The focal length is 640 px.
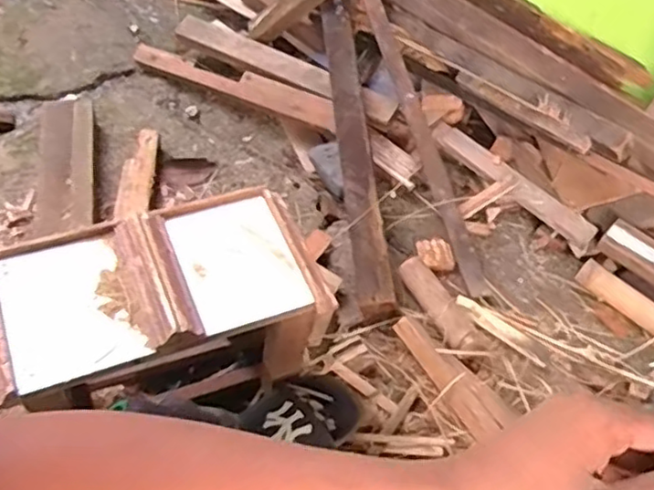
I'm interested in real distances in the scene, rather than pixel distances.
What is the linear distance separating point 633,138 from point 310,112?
0.623 metres

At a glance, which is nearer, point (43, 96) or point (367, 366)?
point (367, 366)

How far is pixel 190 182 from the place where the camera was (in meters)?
1.257

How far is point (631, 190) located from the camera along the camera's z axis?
1.202 m

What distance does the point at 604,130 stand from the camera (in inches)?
44.85

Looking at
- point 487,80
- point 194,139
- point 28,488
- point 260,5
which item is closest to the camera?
point 28,488

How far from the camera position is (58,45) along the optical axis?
4.932ft

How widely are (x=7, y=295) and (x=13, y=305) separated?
16 mm

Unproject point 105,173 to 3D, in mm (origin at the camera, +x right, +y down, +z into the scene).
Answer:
(-432, -139, 1254)

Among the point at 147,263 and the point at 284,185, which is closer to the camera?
the point at 147,263

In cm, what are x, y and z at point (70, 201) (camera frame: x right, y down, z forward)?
(-45.1, -7.7, 113.1)

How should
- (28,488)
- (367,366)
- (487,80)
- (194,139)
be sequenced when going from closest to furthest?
(28,488) < (367,366) < (487,80) < (194,139)

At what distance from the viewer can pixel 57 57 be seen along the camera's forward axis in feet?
4.851

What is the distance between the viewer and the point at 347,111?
4.028 ft

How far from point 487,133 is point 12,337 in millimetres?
1029

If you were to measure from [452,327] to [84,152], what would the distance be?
2.418ft

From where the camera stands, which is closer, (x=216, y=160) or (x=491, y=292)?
(x=491, y=292)

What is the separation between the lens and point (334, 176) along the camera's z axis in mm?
1216

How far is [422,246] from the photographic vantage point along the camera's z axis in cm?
116.5

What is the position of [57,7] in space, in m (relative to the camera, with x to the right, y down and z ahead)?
(-0.689, -0.606, 1.639)

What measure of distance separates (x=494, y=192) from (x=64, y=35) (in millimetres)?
1090

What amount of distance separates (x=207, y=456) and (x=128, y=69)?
1322 mm

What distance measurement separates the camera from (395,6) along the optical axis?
4.637 ft
